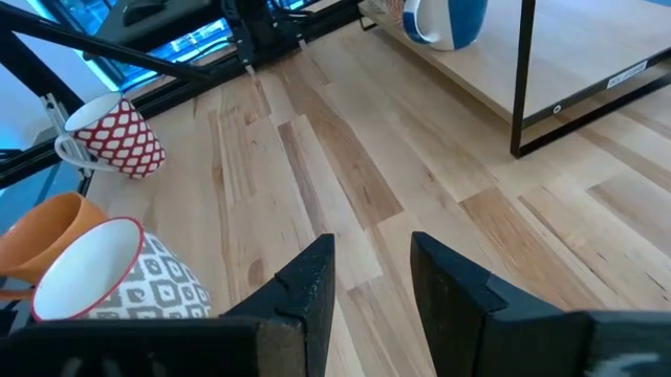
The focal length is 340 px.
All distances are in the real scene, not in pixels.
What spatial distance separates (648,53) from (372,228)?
0.282 meters

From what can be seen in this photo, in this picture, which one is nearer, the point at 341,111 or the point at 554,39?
the point at 554,39

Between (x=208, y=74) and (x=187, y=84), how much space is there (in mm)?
51

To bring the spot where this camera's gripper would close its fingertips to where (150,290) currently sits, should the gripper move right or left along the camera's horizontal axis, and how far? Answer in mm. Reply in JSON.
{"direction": "left", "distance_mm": 149}

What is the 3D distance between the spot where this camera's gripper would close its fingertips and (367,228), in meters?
0.212

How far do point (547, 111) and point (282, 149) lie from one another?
0.297m

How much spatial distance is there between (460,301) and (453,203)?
0.823 feet

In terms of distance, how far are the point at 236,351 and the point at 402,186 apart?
313 mm

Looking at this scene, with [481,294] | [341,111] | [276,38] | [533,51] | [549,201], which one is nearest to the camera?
[481,294]

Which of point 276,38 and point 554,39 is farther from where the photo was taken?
point 276,38

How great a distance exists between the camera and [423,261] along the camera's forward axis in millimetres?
91

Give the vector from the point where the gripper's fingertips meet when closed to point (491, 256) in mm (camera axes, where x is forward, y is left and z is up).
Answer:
(157, -107, -34)

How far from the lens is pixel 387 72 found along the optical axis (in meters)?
0.488

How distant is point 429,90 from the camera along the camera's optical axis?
0.430 m

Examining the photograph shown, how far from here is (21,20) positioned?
1.624 ft

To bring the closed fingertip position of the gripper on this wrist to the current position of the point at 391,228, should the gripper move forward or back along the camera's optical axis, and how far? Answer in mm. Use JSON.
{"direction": "forward", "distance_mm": 203}

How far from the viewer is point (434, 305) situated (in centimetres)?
8.4

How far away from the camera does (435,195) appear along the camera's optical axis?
32.1cm

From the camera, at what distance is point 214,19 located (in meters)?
0.893

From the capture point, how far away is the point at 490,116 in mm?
366

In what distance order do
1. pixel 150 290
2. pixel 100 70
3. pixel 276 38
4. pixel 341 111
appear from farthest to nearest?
1. pixel 100 70
2. pixel 276 38
3. pixel 341 111
4. pixel 150 290

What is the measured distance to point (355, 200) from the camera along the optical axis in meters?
0.348

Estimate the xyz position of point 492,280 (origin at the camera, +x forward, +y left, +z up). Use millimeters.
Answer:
(73, -33, -20)

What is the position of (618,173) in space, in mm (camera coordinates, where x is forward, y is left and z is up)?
(278, -228, 13)

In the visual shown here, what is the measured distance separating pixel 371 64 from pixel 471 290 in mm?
496

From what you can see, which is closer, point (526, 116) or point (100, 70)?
point (526, 116)

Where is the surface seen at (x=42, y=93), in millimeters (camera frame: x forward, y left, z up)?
(555, 494, 157)
